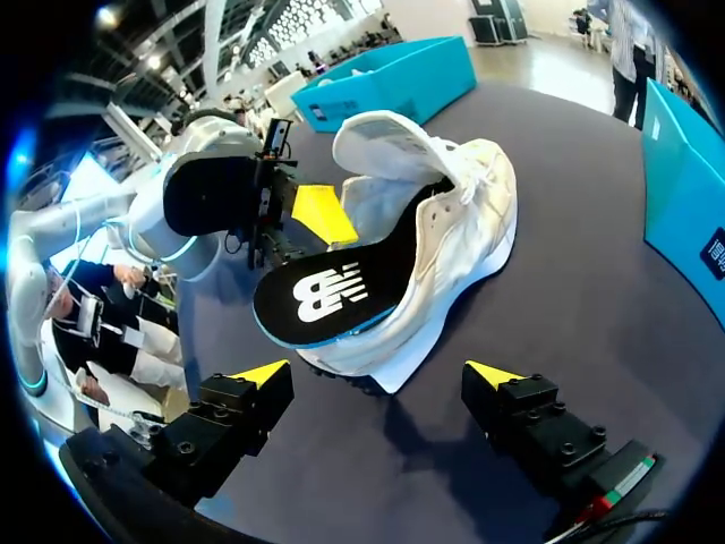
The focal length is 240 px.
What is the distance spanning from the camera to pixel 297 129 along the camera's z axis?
68.9cm

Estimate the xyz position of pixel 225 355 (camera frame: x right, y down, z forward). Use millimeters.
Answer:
(-249, 125, 317)

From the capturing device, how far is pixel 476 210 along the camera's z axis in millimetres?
171

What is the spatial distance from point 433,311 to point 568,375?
5.34 inches

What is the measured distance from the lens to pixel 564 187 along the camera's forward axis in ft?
0.693

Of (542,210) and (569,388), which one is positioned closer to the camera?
(569,388)

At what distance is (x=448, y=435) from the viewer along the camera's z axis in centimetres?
16.2

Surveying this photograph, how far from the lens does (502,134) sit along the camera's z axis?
291 millimetres

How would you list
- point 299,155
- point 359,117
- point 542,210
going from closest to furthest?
point 359,117 < point 542,210 < point 299,155

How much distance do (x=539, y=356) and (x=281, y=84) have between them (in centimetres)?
258.0

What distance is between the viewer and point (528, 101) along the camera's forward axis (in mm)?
309

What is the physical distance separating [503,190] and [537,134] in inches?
8.57

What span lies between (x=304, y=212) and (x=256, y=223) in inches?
2.74

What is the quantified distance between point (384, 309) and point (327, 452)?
0.588 feet

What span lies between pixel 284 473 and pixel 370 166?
0.327 meters

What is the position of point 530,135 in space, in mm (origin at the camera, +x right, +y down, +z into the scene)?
(240, -226, 268)

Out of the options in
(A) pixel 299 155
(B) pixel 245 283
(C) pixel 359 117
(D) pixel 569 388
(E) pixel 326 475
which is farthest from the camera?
(A) pixel 299 155

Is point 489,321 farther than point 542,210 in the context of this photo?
No

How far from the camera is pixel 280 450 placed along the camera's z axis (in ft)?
0.687

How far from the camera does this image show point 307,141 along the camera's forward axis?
0.573 metres

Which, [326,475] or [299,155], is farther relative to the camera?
[299,155]

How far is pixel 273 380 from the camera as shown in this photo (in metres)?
0.085

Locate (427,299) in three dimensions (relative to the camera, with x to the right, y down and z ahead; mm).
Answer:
(31, 13, 148)
